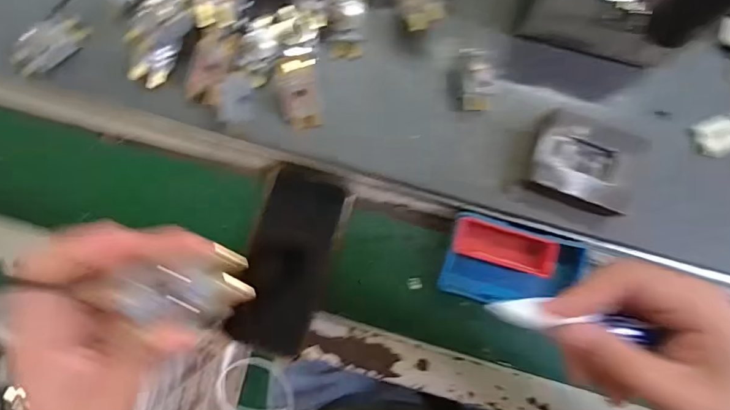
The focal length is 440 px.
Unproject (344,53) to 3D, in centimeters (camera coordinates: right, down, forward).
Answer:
(-1.9, -13.6, 38.7)

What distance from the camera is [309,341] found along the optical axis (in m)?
0.392

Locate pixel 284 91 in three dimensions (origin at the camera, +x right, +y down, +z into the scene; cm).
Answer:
(-6.9, -9.6, 36.4)

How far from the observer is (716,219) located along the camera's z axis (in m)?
0.387

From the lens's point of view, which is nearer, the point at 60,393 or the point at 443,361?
the point at 60,393

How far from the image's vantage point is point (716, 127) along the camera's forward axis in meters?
0.378

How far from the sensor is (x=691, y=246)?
1.299ft

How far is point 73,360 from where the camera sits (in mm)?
199

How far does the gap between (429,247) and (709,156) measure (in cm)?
24.7

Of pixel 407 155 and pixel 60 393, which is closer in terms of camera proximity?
pixel 60 393

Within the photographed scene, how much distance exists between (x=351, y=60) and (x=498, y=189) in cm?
17.3

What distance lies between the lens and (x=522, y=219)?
38.1cm

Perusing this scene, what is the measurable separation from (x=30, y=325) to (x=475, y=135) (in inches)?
13.36

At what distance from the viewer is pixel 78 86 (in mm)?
393

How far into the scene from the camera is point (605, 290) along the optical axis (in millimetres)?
215

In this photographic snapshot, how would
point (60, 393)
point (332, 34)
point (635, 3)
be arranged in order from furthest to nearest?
point (332, 34), point (635, 3), point (60, 393)

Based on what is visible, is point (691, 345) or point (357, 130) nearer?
point (691, 345)

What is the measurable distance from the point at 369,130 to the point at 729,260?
335 mm

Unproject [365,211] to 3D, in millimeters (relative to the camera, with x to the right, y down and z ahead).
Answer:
(0, 5, 413)

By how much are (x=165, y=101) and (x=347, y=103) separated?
0.162 m

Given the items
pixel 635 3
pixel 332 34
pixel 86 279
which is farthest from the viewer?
pixel 332 34

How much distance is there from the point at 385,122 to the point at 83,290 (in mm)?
288

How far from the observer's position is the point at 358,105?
1.328ft
